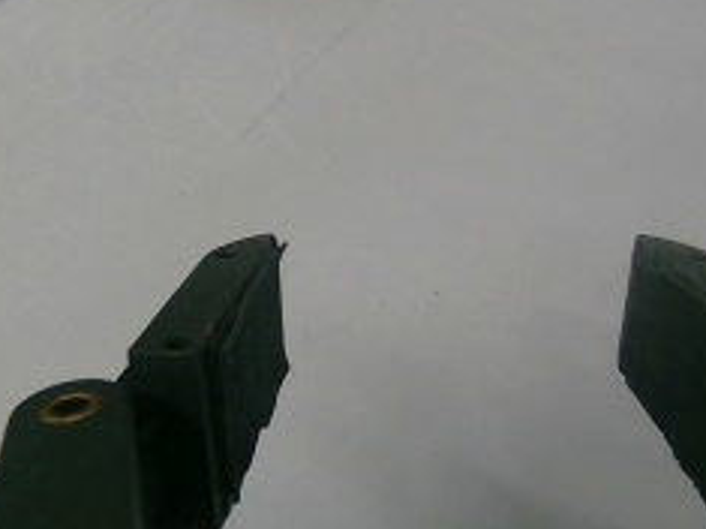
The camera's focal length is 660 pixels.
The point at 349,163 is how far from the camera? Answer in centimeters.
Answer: 21.2 centimeters
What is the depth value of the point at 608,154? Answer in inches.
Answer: 7.3 inches
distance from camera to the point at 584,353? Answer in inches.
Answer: 5.7 inches
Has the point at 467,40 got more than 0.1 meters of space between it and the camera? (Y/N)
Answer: Y
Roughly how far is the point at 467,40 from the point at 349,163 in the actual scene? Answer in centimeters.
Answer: 7.6 centimeters
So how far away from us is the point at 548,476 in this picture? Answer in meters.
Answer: 0.129 meters
